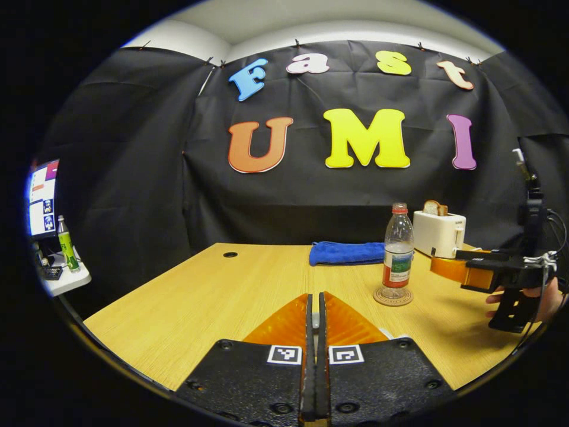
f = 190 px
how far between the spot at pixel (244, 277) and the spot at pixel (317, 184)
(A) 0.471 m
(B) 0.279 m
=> (A) 0.471 m
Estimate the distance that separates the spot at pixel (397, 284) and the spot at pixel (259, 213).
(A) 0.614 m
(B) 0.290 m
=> (A) 0.614 m
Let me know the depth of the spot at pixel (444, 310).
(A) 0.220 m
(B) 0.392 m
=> (A) 0.220 m
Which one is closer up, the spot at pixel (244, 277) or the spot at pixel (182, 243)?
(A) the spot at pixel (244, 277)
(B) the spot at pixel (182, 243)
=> (A) the spot at pixel (244, 277)
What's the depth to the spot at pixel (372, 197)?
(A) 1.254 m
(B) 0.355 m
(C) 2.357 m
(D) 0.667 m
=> (D) 0.667 m
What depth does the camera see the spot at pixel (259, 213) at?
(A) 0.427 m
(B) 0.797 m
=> (B) 0.797 m
